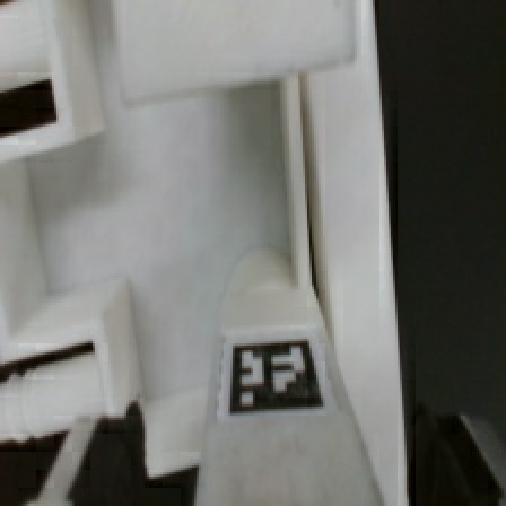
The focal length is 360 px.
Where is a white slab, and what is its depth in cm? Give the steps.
Position in the image: (168, 46)
Endpoints: (120, 50), (351, 50)
Apparent span = 351 - 120 = 231 px
Actual span ≈ 3.0 cm
Depth = focal length × actual span / apparent span = 360 × 3.0 / 231 = 4.7 cm
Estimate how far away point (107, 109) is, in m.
0.131
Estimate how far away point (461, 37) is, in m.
0.131
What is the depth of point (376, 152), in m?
0.107
